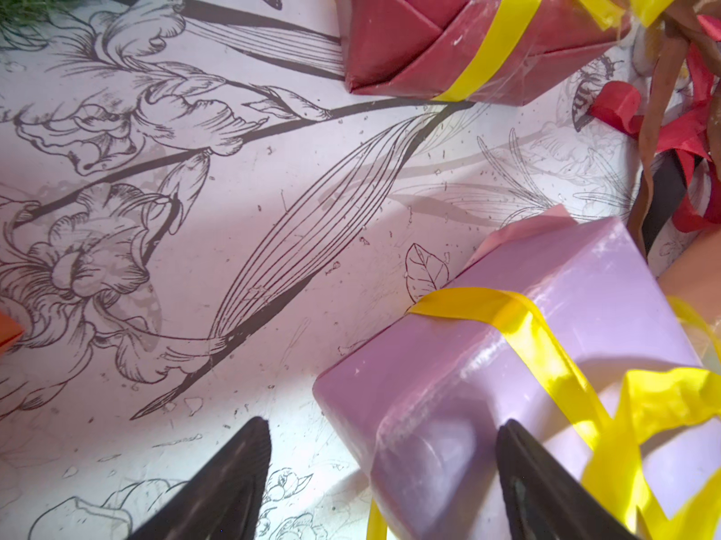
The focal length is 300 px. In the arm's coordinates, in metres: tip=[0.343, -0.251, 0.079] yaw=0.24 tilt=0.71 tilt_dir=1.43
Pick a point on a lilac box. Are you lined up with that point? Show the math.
Lilac box: at (419, 398)
Spot straight below the gripper: (385, 435)
Gap right in the image ≈ 0.007 m
Gap up in the image ≈ 0.012 m
Image right, in the arm's axes = (cos(yaw), sin(yaw)) = (cos(0.24), sin(0.24)) = (0.971, 0.238)
Image up, in the arm's axes = (-sin(yaw), cos(yaw)) = (-0.238, 0.971)
Move = gap right × image right + gap up × image up = 0.007 × (0.971, 0.238) + 0.012 × (-0.238, 0.971) = (0.004, 0.013) m
New position = tip + move = (0.343, -0.251) + (0.004, 0.013) = (0.347, -0.238) m
Length of the move = √(0.004² + 0.013²) = 0.014 m
Lined up (within 0.02 m)? 0.014 < 0.02, so yes
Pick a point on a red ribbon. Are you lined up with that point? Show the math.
Red ribbon: at (686, 139)
Spot straight below the gripper: (385, 435)
Gap right in the image ≈ 0.275 m
Gap up in the image ≈ 0.169 m
Image right, in the arm's axes = (cos(yaw), sin(yaw)) = (cos(0.24), sin(0.24)) = (0.971, 0.238)
Image up, in the arm's axes = (-sin(yaw), cos(yaw)) = (-0.238, 0.971)
Move = gap right × image right + gap up × image up = 0.275 × (0.971, 0.238) + 0.169 × (-0.238, 0.971) = (0.227, 0.230) m
New position = tip + move = (0.343, -0.251) + (0.227, 0.230) = (0.570, -0.021) m
Length of the move = √(0.227² + 0.230²) = 0.323 m
Lined up (within 0.02 m)? 0.323 ≥ 0.02, so no
